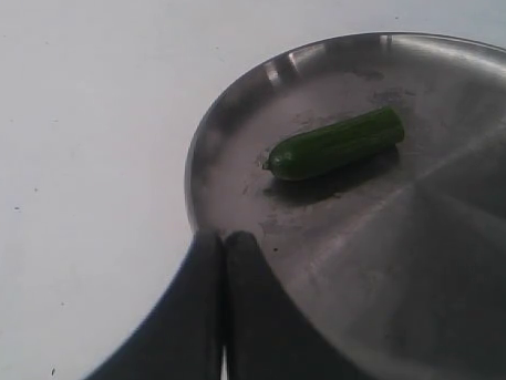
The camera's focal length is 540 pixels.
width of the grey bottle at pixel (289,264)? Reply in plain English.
I don't see a grey bottle.
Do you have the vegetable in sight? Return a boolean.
true
